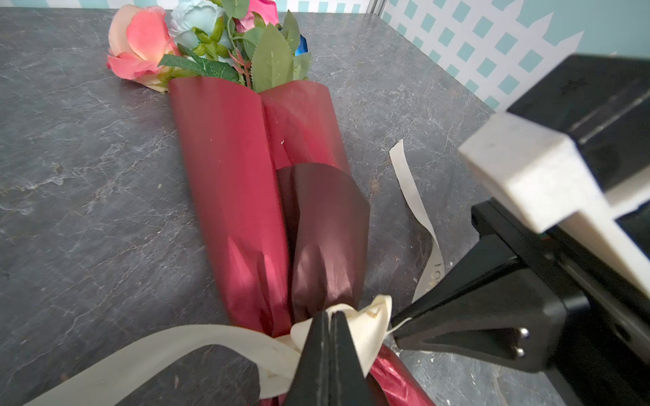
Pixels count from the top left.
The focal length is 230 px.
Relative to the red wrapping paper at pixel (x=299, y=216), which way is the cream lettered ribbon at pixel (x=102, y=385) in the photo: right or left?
left
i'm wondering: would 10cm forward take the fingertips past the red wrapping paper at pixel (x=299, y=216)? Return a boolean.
true
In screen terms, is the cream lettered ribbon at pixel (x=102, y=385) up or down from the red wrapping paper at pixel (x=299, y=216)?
down
